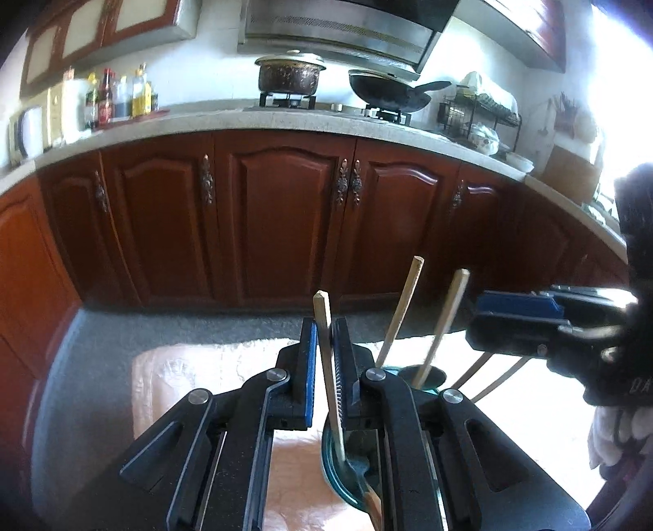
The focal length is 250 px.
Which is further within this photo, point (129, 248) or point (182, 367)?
point (129, 248)

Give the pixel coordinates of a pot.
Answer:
(290, 75)

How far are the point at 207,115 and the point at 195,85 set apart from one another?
2.073 feet

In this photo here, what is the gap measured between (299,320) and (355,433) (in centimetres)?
91.2

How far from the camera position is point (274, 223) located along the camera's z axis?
2.548 feet

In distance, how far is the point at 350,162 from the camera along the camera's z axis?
0.69m

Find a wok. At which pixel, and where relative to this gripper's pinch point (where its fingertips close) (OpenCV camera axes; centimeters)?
(392, 92), offset (24.5, -65.2, 57.5)

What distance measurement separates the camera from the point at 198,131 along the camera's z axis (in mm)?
551

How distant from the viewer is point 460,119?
1.02 m

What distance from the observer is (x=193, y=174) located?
0.62 meters

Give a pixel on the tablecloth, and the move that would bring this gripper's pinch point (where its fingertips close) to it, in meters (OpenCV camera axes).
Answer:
[184,376], offset (-0.158, 0.089, 0.106)

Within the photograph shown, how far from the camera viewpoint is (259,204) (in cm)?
72.9

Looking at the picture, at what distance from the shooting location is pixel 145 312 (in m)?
0.94

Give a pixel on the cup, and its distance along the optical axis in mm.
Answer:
(336, 480), 128 mm

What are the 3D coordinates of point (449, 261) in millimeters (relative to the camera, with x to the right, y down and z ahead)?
(557, -26, 1007)

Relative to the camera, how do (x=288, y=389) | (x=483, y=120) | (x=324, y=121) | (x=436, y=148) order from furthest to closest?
1. (x=483, y=120)
2. (x=436, y=148)
3. (x=324, y=121)
4. (x=288, y=389)

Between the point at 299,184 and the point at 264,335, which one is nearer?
the point at 299,184

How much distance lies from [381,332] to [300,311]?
1.201 feet

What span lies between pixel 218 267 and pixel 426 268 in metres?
0.82

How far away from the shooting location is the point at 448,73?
0.93m

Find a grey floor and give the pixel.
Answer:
(102, 339)

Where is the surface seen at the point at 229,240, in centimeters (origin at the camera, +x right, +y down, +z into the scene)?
(-30.6, -8.9, 78.1)
